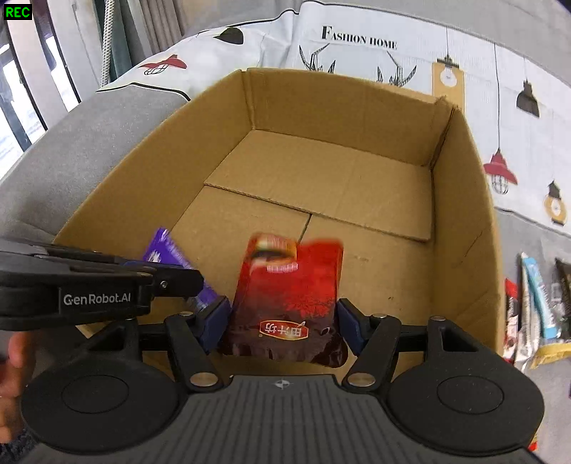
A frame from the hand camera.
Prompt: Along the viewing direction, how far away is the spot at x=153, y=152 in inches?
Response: ~8.6 inches

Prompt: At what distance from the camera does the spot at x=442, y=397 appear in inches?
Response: ~1.8 inches

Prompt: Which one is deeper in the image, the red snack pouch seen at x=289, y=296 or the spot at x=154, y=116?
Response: the spot at x=154, y=116

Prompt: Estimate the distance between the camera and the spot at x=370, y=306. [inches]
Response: ~8.4 inches

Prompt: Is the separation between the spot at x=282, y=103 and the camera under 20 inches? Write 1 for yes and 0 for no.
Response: 1

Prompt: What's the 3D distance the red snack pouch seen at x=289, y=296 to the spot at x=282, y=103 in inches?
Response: ~11.3 inches

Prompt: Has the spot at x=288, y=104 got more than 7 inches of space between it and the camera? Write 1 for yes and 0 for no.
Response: 1

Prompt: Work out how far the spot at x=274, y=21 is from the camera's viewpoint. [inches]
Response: ~14.8 inches

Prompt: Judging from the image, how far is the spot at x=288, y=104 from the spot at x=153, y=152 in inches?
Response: ~7.5 inches

